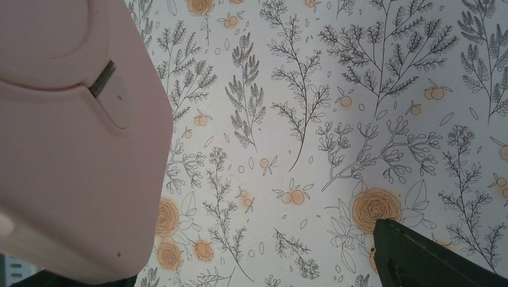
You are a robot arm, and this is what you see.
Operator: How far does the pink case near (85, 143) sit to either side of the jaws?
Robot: For the pink case: 1.6 inches to the left.
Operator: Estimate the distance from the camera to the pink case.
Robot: I'd estimate 2.3 inches.
